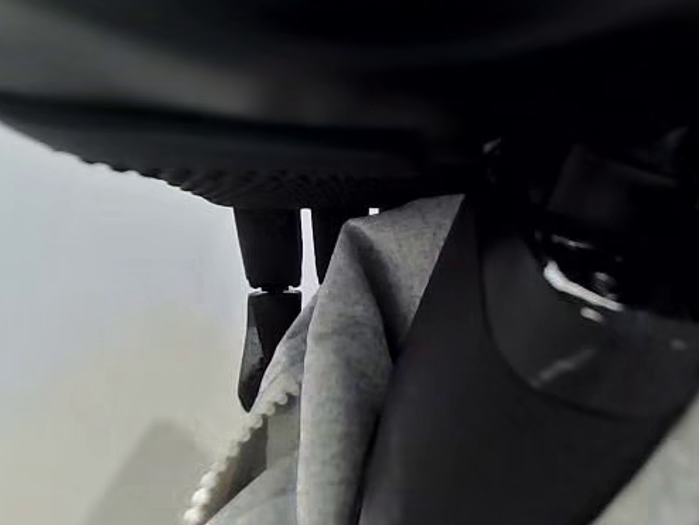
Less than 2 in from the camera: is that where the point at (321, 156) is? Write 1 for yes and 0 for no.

0

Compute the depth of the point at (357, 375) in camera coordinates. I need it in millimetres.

Looks like 87 mm.

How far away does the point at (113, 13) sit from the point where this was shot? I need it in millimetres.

Approximately 47 mm.

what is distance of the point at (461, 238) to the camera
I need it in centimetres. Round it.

About 7 cm.

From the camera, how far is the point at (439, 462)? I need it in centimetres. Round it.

7 cm from the camera.

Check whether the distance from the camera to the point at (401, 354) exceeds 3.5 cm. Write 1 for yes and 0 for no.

1

